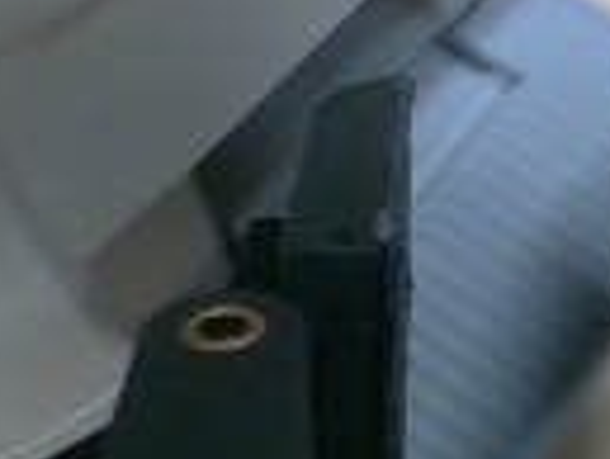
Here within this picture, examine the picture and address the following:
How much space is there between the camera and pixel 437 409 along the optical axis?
0.11 metres

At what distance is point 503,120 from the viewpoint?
0.12 metres

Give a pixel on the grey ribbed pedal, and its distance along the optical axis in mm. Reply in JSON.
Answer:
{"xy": [522, 257], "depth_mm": 108}

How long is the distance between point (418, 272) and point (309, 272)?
3.7 cm

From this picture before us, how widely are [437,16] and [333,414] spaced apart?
2.56 inches

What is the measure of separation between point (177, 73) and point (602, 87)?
0.05 meters

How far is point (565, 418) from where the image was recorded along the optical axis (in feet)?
0.38

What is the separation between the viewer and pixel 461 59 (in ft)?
0.40

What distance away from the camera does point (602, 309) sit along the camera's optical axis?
0.11 meters

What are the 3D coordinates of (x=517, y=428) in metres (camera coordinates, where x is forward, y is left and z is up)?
(0.116, -0.024, -0.022)

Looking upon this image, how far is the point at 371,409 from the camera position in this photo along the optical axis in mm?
74

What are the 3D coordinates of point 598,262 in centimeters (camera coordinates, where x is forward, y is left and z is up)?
(10.7, -3.1, -0.4)

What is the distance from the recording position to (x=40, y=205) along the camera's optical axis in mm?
88

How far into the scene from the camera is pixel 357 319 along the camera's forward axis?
73 mm

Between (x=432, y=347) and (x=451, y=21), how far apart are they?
0.137 ft
